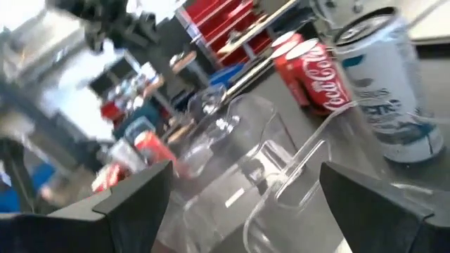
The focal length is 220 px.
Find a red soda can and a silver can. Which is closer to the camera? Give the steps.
Red soda can: pixel (291, 36), depth: about 47.0 cm
Silver can: pixel (375, 50), depth: about 18.5 cm
Compare the depths: 18.5 < 47.0
Closer: silver can
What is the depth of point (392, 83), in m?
0.198
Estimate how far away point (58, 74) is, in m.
3.335
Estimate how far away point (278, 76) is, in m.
0.704
